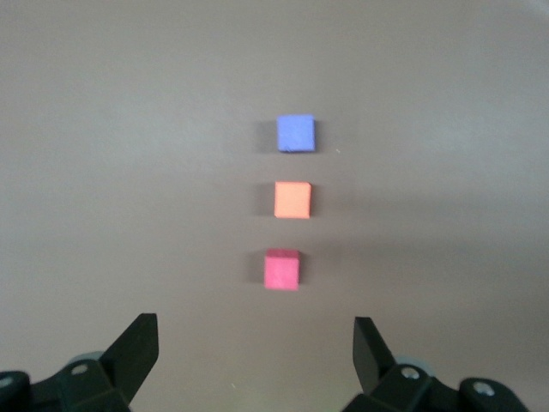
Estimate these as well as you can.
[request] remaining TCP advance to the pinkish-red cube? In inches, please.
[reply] 17.1
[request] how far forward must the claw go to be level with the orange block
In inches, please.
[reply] 16.6
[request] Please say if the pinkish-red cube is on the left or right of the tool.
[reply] right
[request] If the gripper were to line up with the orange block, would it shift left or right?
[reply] right
